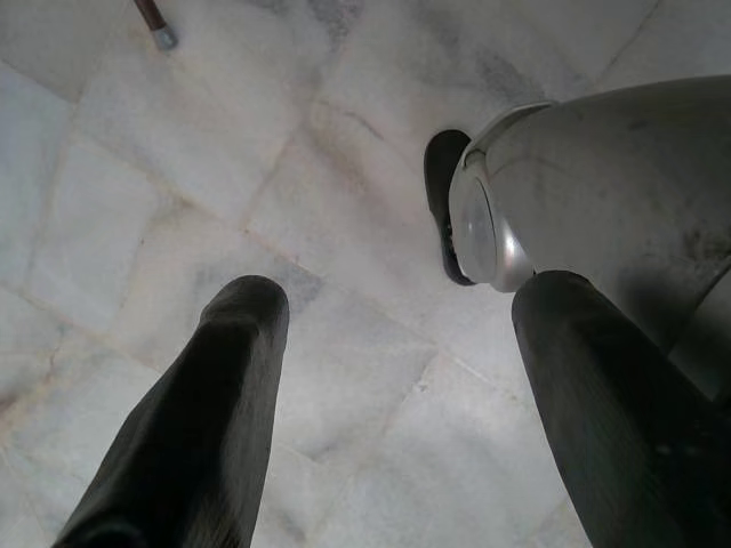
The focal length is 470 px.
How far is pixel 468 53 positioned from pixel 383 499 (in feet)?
1.952

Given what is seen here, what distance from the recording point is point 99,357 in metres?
0.656

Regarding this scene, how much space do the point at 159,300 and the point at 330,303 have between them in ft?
0.772

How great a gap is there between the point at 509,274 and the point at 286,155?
402mm

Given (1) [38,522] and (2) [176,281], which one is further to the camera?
(1) [38,522]

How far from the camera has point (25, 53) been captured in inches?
23.85

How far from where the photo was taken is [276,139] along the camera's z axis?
0.579 m

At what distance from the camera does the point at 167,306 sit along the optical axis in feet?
2.074

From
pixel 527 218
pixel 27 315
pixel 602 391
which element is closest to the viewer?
pixel 602 391

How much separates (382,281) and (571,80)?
329 mm

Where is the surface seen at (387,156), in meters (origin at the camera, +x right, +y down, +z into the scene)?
(0.022, -0.142, 0.570)

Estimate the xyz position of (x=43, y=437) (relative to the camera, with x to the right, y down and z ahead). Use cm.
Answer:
(-48.1, 24.3, 68.6)

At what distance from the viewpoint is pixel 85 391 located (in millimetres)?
667

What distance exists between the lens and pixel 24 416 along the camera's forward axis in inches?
26.90

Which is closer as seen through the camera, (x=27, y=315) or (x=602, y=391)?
(x=602, y=391)

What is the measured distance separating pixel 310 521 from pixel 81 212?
0.531m

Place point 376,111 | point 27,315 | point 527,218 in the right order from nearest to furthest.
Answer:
1. point 527,218
2. point 376,111
3. point 27,315

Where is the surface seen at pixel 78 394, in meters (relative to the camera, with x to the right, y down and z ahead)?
(-0.420, 0.175, 0.669)

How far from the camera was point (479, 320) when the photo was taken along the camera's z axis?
60.0 centimetres

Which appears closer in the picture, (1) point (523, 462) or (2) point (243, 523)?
(2) point (243, 523)

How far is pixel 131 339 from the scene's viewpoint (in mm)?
646

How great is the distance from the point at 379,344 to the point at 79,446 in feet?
1.556

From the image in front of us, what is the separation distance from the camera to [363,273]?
60.2 centimetres
